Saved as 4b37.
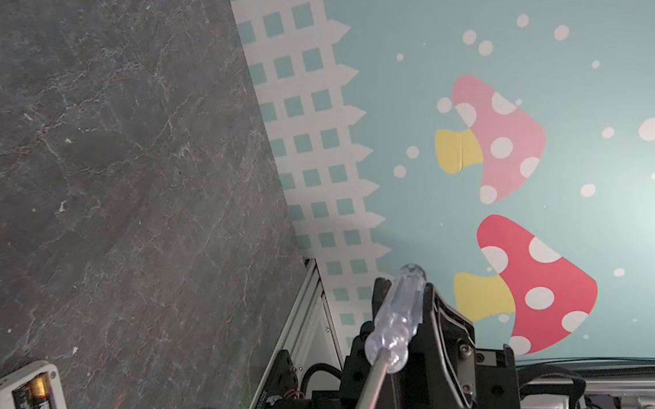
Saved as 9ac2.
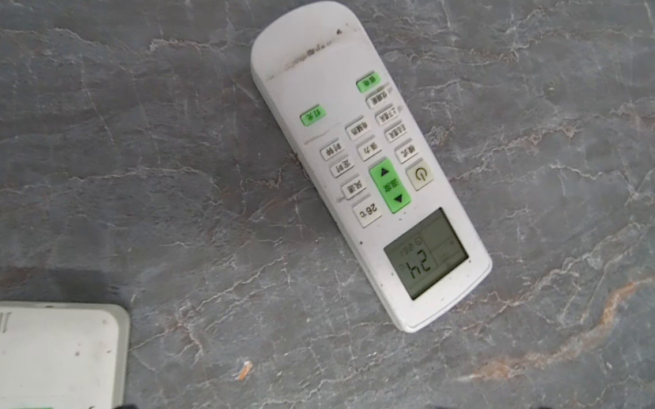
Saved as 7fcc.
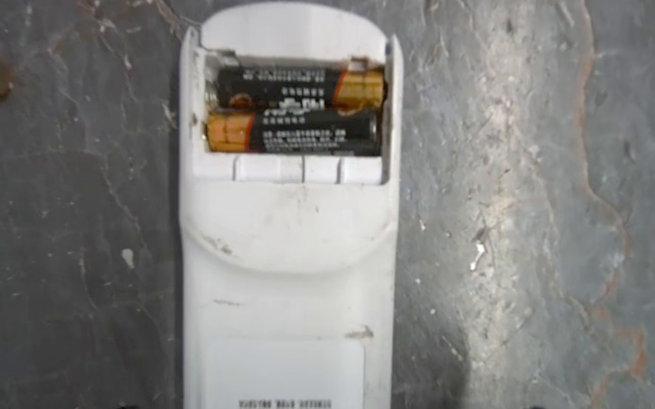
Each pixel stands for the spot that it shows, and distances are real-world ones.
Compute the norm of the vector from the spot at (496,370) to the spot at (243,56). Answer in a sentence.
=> The actual distance between the spot at (496,370) and the spot at (243,56) is close to 0.110 metres.
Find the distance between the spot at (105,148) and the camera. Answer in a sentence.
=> Measured from the camera, the spot at (105,148) is 0.113 metres away.
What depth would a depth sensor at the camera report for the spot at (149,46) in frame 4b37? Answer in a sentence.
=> The spot at (149,46) in frame 4b37 appears at a camera distance of 0.386 metres.
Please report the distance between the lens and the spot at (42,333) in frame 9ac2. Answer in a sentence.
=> In camera coordinates, the spot at (42,333) in frame 9ac2 has a depth of 0.144 metres.
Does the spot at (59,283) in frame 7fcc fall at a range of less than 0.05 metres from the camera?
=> No
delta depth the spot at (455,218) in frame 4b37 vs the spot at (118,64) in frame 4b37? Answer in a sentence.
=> Depth-wise, the spot at (455,218) in frame 4b37 exceeds the spot at (118,64) in frame 4b37 by 0.320 metres.
